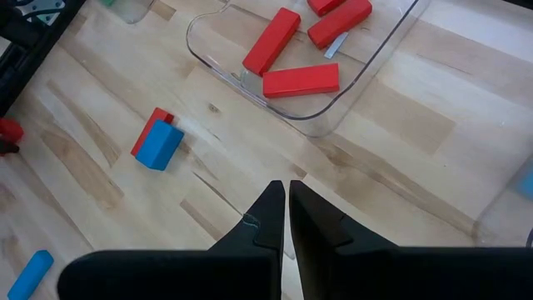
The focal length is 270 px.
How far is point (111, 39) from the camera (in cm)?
45.7
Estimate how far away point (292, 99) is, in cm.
33.4
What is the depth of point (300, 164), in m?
0.316
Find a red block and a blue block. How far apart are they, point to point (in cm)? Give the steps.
Red block: at (276, 36), depth ≈ 33.9 cm
Blue block: at (25, 286), depth ≈ 38.1 cm
Difference in the image plane ≈ 48.9 cm
Depth difference = 38.1 − 33.9 = 4.2 cm
Total distance = √(difference in the image plane² + depth difference²) = √(48.9² + 4.2²) = 49.1 cm
